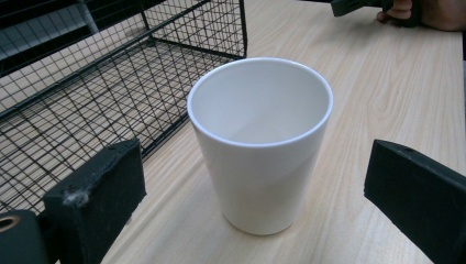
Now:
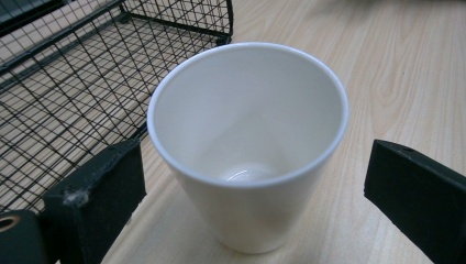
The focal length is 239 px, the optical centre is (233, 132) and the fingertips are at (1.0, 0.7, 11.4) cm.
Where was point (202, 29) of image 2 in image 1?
[220, 52]
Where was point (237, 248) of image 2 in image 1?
[248, 227]
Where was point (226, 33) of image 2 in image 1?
[241, 56]
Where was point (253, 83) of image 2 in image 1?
[263, 90]
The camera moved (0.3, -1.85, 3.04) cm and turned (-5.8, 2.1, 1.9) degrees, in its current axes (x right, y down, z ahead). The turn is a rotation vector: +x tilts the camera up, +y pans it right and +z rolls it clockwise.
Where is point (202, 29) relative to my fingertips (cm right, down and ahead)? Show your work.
Same point in image 1: (220, 52)
Lens distortion: small
With the camera's turn undone = (220, 52) rotated by (5.8, -2.1, -1.9) degrees = (207, 24)
Parallax in x = 207 − 202 = 5 px, too small to triangulate
Depth by eye ≈ 31.3 cm
Right of the camera = (x − centre x) × depth / focal length = (202 − 233) × 31.3 / 239 = -4.1 cm
Down from the camera = (y − centre y) × depth / focal length = (29 − 132) × 31.3 / 239 = -13.5 cm
Offset = (right, down, depth) − fingertips = (-4.1, -13.5, 31.3) − (1.0, 0.7, 11.4) = (-5.1, -14.2, 19.9) cm
Is that point where the fingertips would close? no
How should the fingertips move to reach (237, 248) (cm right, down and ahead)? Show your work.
Same point in image 1: (248, 227)
Lens distortion: small
With the camera's turn undone = (248, 227) rotated by (5.8, -2.1, -1.9) degrees = (241, 199)
Parallax in y = 199 − 248 = -49 px
Pixels from centre = 199 − 132 = 67 px
Depth = (focal length × move down − pixels from centre × move ahead) / parallax = (239 × (-1.85) − 67 × 3.04) / (-49) = (-442.15 − 203.68) / (-49) = -645.83 / (-49) = 13.2 cm
Right of the camera = (x − centre x) × depth / focal length = (237 − 233) × 13.2 / 239 = 0.2 cm
Down from the camera = (y − centre y) × depth / focal length = (248 − 132) × 13.2 / 239 = 6.4 cm
Offset = (right, down, depth) − fingertips = (0.2, 6.4, 13.2) − (1.0, 0.7, 11.4) = (-0.8, 5.7, 1.8) cm
Is that point where the fingertips would close? no
